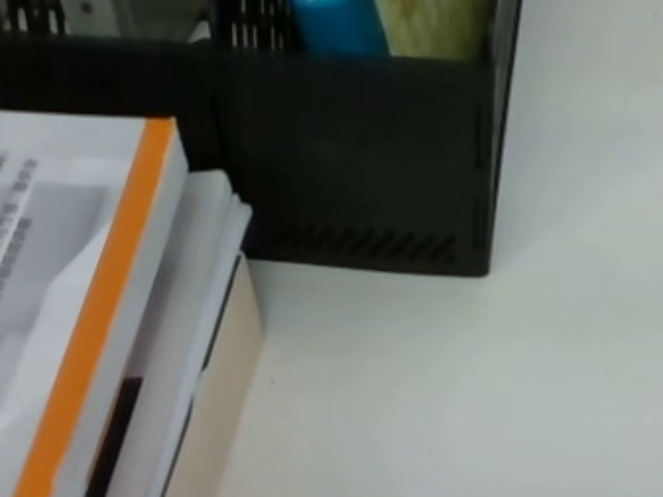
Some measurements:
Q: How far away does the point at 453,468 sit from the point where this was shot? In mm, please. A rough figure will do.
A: approximately 352mm
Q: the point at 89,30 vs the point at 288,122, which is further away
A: the point at 89,30
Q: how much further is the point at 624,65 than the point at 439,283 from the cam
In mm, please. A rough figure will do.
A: approximately 66mm
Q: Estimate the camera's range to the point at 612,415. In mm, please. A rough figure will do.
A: approximately 360mm
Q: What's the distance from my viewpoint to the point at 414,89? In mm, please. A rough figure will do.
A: approximately 343mm
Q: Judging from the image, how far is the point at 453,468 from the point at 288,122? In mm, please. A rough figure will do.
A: approximately 115mm
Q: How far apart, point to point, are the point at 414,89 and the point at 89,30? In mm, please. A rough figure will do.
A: approximately 148mm
